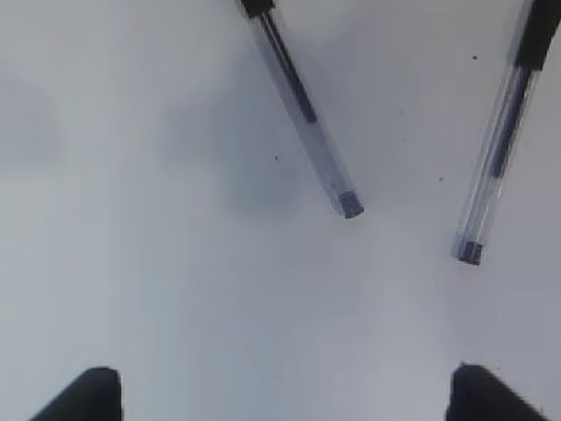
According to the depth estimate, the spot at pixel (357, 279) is 27.9cm from the camera.
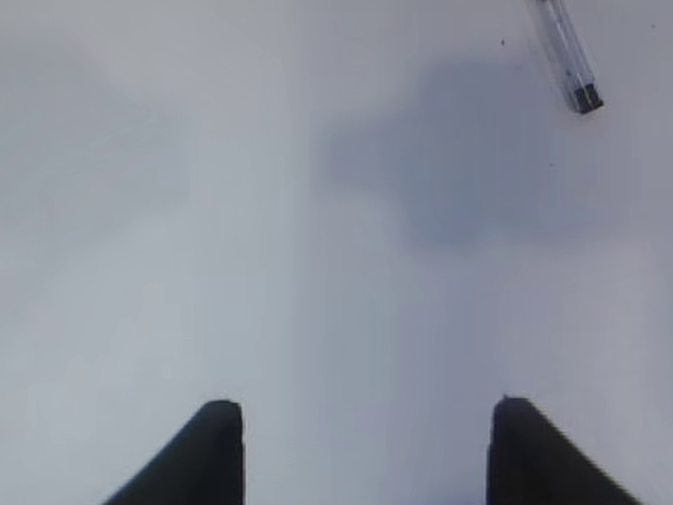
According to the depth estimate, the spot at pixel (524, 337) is 26.2cm from the camera.
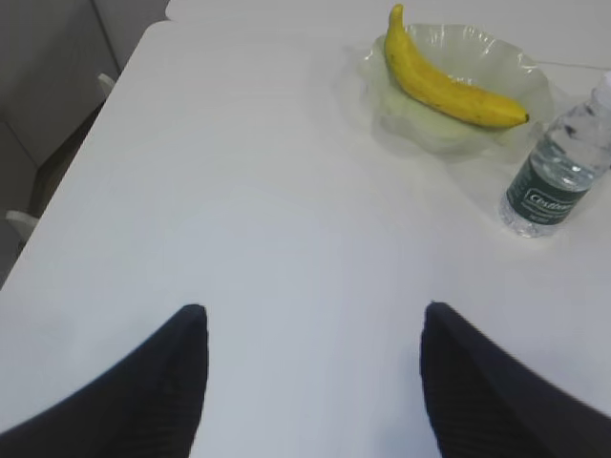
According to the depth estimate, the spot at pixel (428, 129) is 56.5cm from the camera.
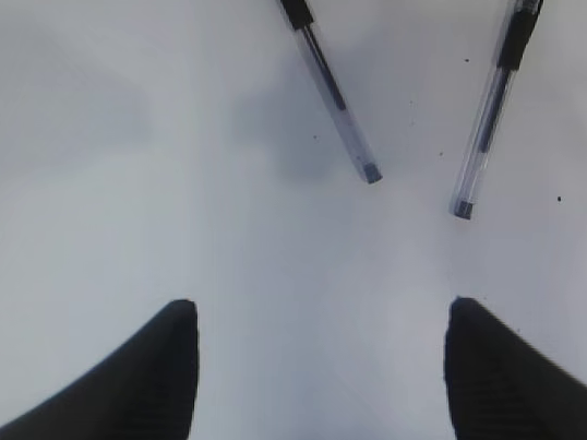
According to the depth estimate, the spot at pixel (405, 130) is 27.6cm from the camera.
